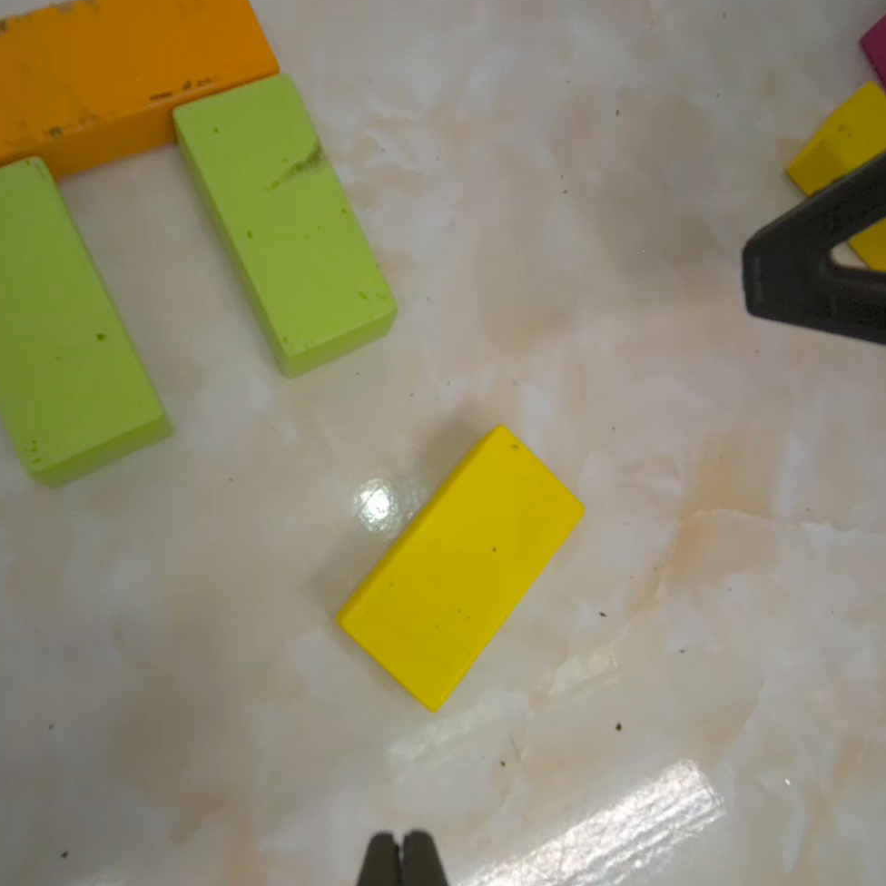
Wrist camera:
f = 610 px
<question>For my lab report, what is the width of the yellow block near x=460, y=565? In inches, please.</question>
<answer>I'd say 1.2 in.</answer>
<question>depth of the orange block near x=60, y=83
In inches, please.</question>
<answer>It's about 5.3 in away.</answer>
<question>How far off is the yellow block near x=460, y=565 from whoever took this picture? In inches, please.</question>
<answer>5.6 in from the camera.</answer>
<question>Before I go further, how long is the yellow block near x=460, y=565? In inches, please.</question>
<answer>It comes to about 2.3 in.</answer>
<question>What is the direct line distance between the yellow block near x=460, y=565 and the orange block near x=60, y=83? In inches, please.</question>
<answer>Close to 5.3 in.</answer>
